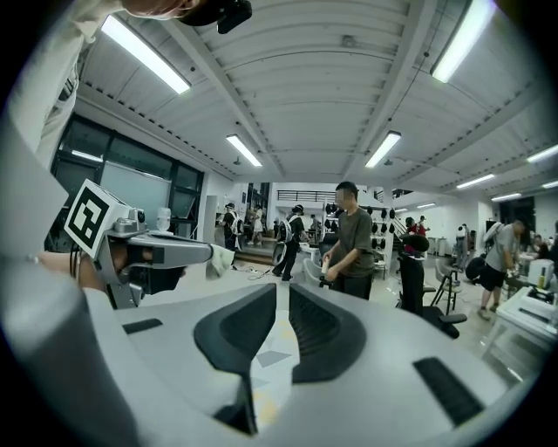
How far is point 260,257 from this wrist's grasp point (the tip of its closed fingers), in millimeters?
3953

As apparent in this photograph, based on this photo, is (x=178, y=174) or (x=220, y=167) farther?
(x=220, y=167)

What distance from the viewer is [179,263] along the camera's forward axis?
12.6 cm

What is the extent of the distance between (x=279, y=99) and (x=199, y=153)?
258.8 cm

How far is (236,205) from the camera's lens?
4279 millimetres

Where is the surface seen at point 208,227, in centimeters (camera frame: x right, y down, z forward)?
(-207.6, 19.8, 332.9)

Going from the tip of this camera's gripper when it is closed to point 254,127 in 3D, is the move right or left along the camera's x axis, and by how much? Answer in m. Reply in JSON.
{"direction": "left", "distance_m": 0.486}

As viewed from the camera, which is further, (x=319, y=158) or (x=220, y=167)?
(x=220, y=167)

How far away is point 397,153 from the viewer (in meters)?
2.072

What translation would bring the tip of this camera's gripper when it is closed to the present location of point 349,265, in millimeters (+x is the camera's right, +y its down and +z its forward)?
(547, 324, 877)

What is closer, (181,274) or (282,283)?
(181,274)

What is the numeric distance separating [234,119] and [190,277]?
9.828 ft

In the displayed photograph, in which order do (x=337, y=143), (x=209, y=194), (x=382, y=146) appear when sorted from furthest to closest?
(x=209, y=194) > (x=337, y=143) > (x=382, y=146)

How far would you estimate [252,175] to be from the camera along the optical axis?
4376 mm

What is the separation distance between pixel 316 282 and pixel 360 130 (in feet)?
7.997

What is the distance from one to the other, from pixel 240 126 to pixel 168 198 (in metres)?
2.365

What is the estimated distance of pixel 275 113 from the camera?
1.686 m

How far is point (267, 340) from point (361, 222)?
0.975 m

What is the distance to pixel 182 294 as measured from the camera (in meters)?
1.540

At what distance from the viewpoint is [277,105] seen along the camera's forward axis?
151.1cm

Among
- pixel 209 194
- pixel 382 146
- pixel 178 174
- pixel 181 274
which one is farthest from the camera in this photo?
pixel 209 194

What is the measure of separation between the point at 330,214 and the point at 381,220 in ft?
4.660

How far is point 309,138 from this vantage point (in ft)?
7.396

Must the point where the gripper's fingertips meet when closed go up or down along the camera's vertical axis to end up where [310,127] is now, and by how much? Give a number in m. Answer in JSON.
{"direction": "up", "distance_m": 1.642}

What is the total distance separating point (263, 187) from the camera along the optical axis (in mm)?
4737

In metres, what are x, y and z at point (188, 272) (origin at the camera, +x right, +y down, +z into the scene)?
(-1.984, 1.098, 2.272)

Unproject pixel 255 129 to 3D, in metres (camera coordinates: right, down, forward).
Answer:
(-0.476, -1.548, 1.948)
